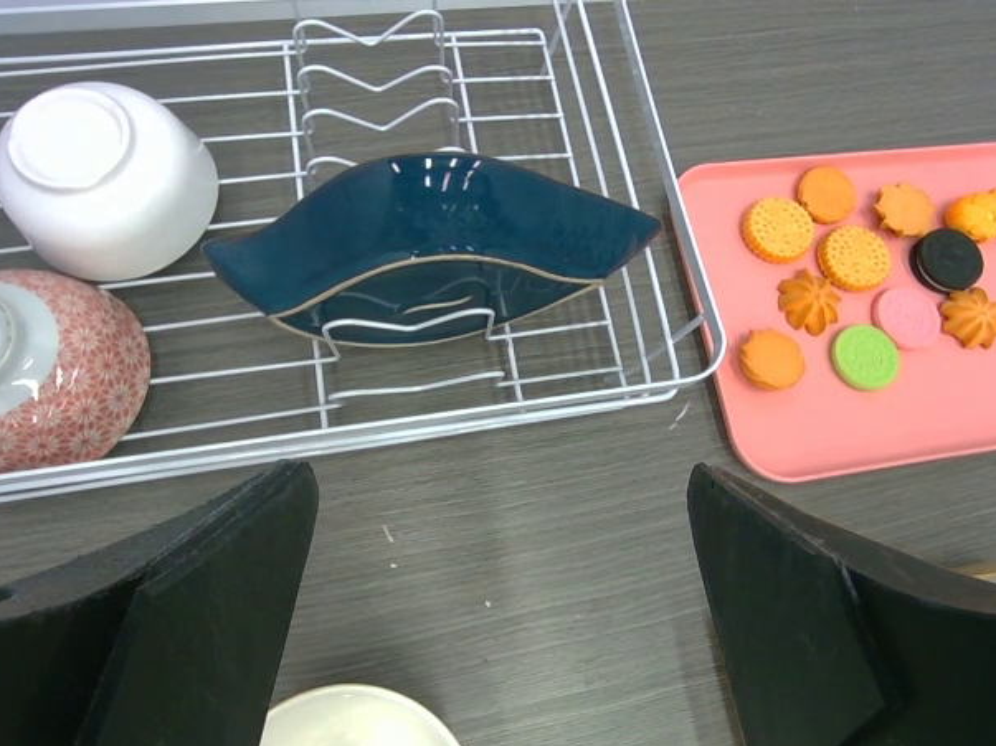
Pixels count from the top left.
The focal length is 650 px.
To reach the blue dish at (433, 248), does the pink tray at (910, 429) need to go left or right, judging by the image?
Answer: left
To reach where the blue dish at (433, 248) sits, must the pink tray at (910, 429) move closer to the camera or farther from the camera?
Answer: closer
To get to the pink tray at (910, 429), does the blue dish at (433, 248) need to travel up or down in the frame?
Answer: down
